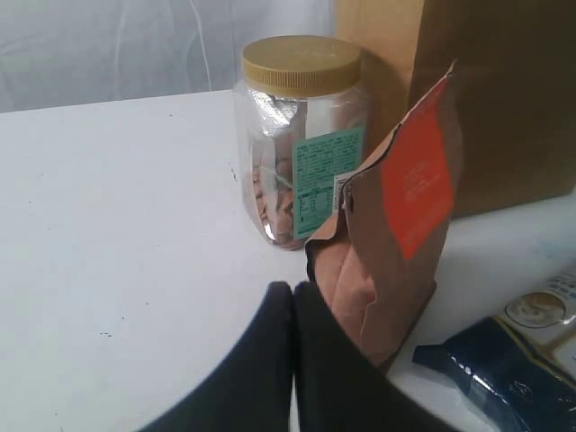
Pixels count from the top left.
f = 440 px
closer to camera (pixel (267, 150) vs pixel (493, 339)): pixel (493, 339)
pixel (364, 139) z-depth (centimetres): 34.6
pixel (31, 300) z distance from camera (centimetres): 35.0
range to pixel (508, 290) (centimetres): 35.2
